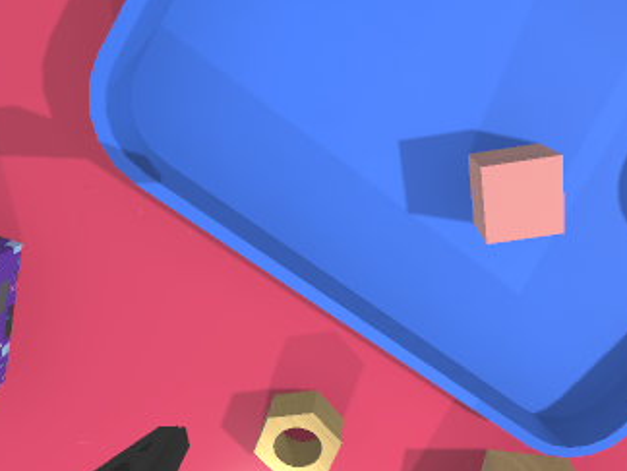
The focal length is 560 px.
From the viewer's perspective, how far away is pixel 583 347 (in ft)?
0.852

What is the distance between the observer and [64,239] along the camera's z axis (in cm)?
27.3

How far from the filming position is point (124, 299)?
0.915ft

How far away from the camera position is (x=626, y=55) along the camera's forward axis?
0.221 metres

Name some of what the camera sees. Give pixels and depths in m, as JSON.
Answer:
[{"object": "nut", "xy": [297, 452], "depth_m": 0.286}, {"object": "tray", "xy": [449, 55], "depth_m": 0.229}, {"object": "cube", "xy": [517, 192], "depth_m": 0.211}]

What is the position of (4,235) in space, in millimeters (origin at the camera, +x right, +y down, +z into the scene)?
(-140, 1, 275)

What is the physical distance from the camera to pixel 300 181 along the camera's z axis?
25.0 cm

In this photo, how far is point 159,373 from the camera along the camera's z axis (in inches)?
11.41

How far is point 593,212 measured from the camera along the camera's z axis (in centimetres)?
24.0

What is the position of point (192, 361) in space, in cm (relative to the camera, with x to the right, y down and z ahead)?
(-6.1, 6.4, 28.6)

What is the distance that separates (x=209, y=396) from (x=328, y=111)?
0.156m

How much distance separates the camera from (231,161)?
25.1cm
